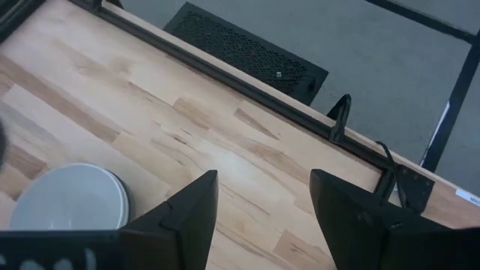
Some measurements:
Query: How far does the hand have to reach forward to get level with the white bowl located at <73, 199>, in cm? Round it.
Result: The white bowl located at <73, 199> is 20 centimeters ahead.
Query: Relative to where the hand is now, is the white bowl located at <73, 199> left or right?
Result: Left, judging by the image.
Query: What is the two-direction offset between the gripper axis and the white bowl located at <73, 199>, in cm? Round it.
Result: In the tool frame, pointing the fingers straight at the white bowl located at <73, 199> calls for a shift of 25 centimeters to the left and 15 centimeters down.
